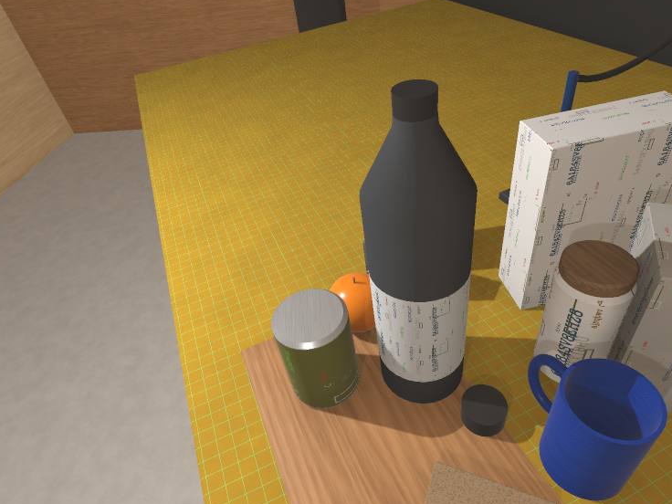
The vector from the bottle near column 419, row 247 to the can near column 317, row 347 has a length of 14.1 centimeters.
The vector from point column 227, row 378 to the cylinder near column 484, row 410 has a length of 28.0 centimeters.
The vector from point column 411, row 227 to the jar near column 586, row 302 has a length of 17.8 centimeters.
